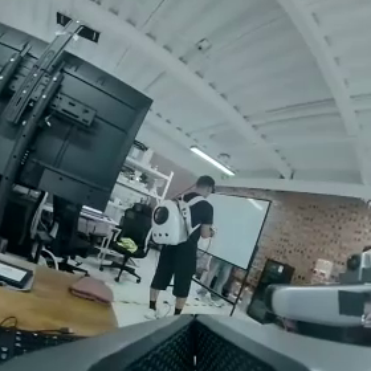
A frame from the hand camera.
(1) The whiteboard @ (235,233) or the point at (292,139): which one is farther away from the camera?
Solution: The point at (292,139).
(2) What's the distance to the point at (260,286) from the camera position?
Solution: 2.8 meters.
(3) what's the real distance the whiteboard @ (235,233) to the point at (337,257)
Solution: 1.8 meters.
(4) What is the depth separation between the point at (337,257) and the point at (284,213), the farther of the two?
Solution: 1.1 meters.
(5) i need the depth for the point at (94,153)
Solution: 1.0 meters.
